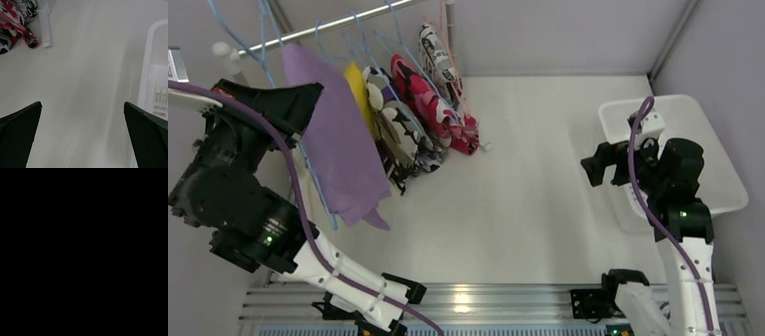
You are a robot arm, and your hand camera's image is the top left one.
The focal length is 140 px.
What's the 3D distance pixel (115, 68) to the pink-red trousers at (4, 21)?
34.2 centimeters
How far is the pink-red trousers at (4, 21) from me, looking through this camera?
37.9 centimeters
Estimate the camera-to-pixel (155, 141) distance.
8.2 centimeters
